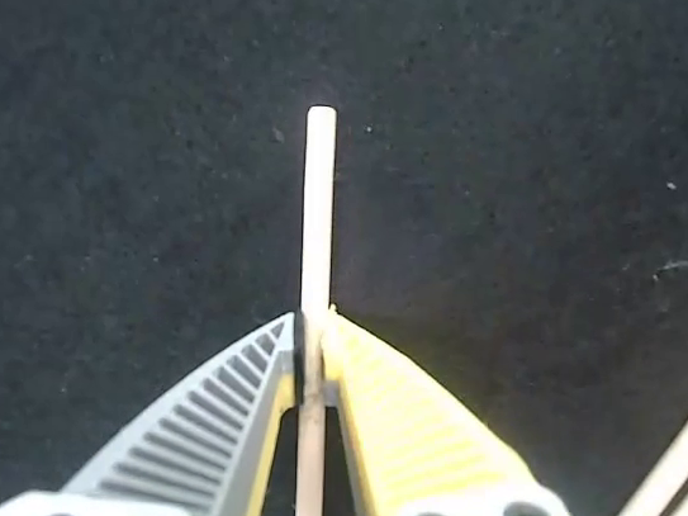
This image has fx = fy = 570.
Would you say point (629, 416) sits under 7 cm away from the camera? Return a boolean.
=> False
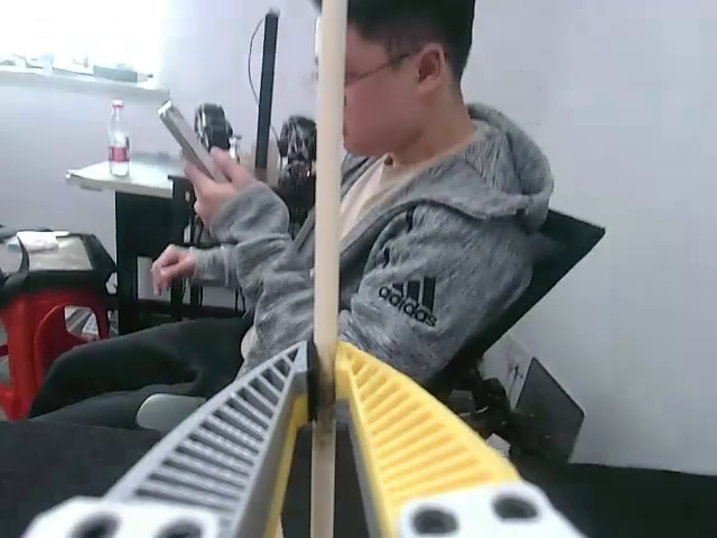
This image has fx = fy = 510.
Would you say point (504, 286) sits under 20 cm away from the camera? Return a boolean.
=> False
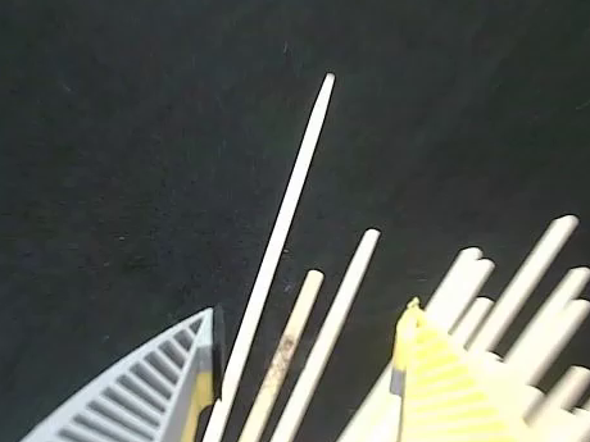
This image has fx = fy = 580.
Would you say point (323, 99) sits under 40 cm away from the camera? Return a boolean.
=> True
